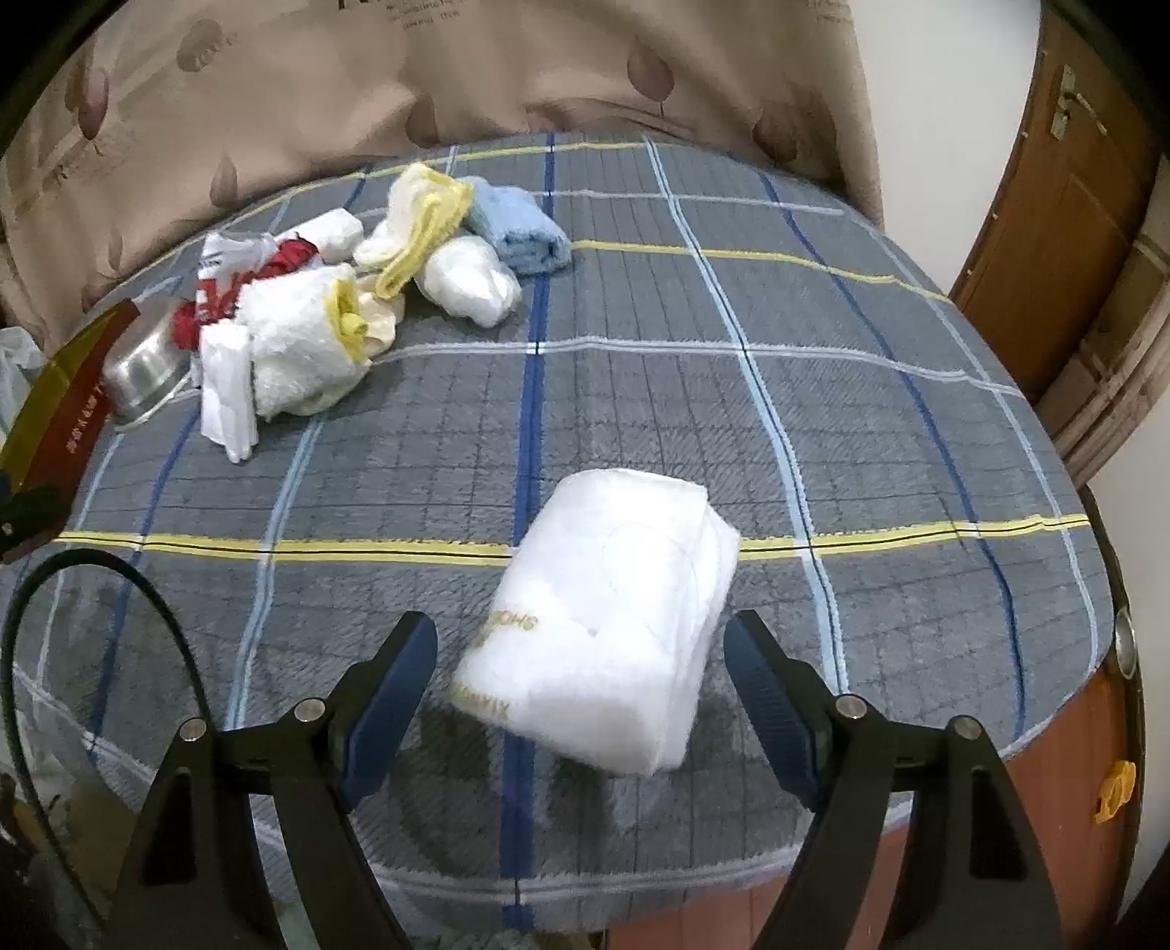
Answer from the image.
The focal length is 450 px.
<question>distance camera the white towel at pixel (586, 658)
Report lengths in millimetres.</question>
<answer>105 mm</answer>
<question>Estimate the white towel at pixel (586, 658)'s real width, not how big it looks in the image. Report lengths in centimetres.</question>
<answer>6.0 cm</answer>
